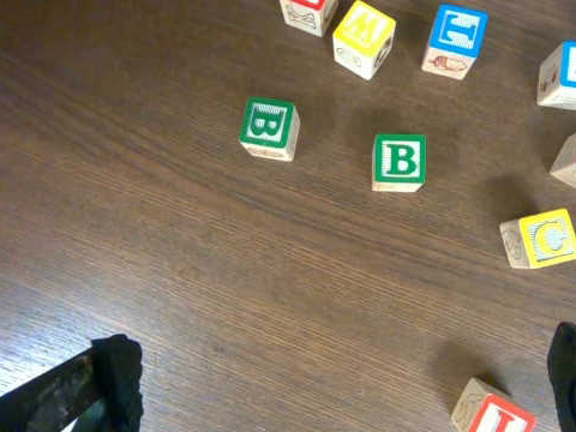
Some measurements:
Measured sideways from the fingers, the position of the yellow cube seen at (539, 235) is 12.0 cm right.
The gripper's remaining advance to be level with the yellow cube seen at (539, 235) is 12.6 cm.
